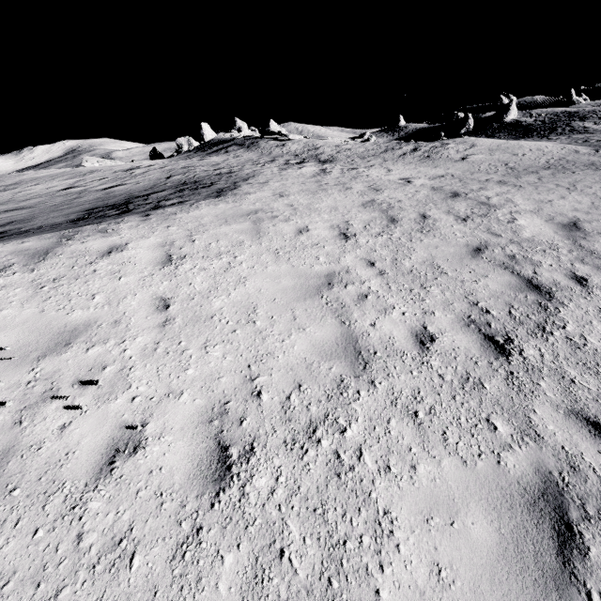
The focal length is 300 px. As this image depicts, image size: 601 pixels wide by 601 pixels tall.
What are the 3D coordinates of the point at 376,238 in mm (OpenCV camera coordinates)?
(1910, -1578, 7594)

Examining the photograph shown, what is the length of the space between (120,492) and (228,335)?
7.13ft

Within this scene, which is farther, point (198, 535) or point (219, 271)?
point (219, 271)

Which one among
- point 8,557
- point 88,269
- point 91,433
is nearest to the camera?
point 8,557

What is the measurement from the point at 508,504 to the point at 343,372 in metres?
2.04

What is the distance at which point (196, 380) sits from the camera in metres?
3.80

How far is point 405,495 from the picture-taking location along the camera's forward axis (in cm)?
283

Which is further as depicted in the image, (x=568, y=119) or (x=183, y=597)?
(x=568, y=119)

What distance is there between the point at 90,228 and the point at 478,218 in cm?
1042

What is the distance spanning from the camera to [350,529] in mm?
2611

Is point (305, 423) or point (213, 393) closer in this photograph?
point (305, 423)

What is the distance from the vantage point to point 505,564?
2.46m

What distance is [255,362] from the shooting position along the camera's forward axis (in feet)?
13.3

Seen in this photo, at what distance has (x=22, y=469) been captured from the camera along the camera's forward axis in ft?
9.62

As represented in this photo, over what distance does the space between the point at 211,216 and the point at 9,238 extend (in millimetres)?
4407

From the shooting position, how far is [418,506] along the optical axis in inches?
109

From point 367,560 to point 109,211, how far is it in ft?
35.9

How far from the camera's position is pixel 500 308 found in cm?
522

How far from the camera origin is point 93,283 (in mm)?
5137

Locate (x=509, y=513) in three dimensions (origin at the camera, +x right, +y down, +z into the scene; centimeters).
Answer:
(190, 194, 274)

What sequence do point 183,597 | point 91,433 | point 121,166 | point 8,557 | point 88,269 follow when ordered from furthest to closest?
point 121,166, point 88,269, point 91,433, point 8,557, point 183,597

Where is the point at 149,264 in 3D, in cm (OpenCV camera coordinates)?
(-288, -69, 574)

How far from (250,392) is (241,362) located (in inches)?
20.4
